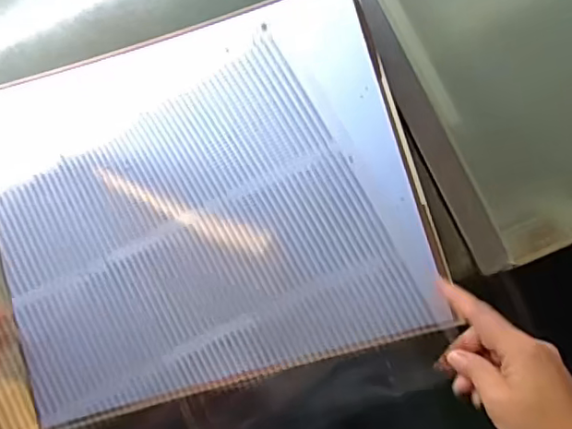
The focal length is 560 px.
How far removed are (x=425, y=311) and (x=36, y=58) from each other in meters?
0.440

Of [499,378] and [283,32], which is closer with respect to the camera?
[499,378]

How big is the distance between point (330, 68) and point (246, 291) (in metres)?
0.225

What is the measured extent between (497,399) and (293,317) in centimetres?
17.4

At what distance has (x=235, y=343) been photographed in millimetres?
527

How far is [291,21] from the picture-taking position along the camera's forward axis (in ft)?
1.750

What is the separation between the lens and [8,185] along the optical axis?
1.657 ft

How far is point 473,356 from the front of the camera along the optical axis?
49.2cm

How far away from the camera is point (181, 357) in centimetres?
51.6

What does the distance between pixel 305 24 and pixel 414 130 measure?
0.143 metres

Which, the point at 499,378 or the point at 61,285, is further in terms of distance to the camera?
the point at 61,285

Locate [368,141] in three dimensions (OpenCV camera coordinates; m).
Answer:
(0.074, -0.068, 0.527)

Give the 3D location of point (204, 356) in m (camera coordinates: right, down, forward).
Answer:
(-0.078, 0.133, 0.522)

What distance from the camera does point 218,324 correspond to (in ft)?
1.725

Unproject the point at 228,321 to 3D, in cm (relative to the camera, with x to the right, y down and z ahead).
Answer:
(-5.6, 10.1, 52.7)

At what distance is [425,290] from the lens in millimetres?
525

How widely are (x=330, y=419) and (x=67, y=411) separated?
24.4 cm

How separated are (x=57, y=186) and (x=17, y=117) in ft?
0.265

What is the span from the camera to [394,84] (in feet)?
1.721

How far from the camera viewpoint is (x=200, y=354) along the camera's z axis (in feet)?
1.710

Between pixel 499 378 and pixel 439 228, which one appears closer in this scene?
pixel 499 378
